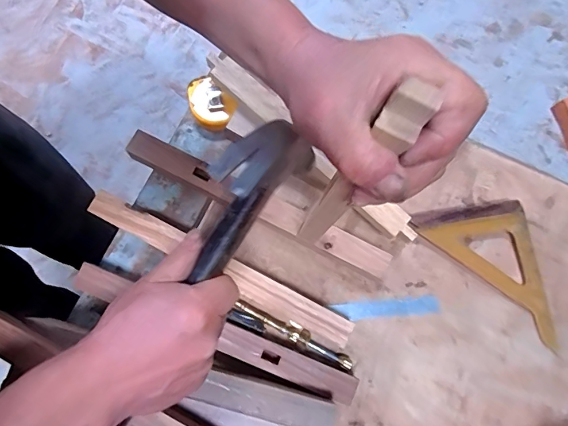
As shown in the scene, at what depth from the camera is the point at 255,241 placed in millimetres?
516

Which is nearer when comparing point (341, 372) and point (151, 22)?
point (341, 372)

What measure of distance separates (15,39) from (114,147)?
0.47m

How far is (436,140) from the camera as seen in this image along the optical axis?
0.681 ft

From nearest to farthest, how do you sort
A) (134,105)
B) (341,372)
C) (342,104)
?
1. (342,104)
2. (341,372)
3. (134,105)

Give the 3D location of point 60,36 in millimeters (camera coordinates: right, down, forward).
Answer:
(-727, -573, 1364)

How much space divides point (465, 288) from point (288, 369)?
232 millimetres

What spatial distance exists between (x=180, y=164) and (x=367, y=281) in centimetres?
25.9

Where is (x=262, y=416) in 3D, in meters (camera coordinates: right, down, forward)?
(-0.022, 0.200, 0.422)

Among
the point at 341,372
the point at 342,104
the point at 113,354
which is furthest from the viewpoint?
the point at 341,372

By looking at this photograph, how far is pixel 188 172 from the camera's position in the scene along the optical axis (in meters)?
0.49

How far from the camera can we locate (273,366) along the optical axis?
462mm

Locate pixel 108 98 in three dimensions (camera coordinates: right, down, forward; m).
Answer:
(-0.545, -0.355, 1.311)

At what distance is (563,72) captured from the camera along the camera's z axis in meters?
1.44

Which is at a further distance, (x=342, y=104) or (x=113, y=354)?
(x=113, y=354)

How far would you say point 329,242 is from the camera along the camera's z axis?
47.9 centimetres

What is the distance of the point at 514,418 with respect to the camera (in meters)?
0.49

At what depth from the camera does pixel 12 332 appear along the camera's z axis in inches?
15.57

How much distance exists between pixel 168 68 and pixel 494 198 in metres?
1.11

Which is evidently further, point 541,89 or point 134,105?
point 541,89

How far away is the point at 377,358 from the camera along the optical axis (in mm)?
494

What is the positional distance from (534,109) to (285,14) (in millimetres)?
1385

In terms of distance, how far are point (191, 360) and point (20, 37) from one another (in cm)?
142.4
